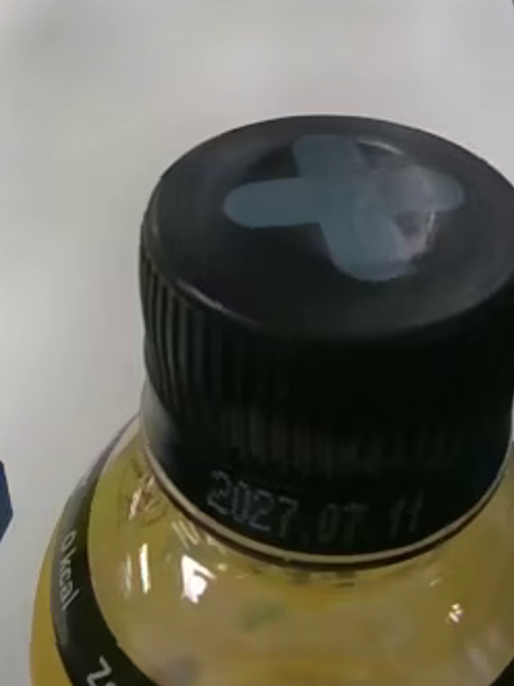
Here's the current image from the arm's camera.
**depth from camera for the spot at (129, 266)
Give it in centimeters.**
About 38.2 centimeters from the camera.

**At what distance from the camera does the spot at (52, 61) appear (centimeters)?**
53.8 centimeters, roughly.

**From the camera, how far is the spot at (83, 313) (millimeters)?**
About 360 millimeters.

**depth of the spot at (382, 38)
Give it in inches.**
It's roughly 22.3 inches from the lens.

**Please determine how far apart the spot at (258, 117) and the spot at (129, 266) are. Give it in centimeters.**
I get 15.4 centimeters.

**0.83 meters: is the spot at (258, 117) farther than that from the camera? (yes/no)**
no

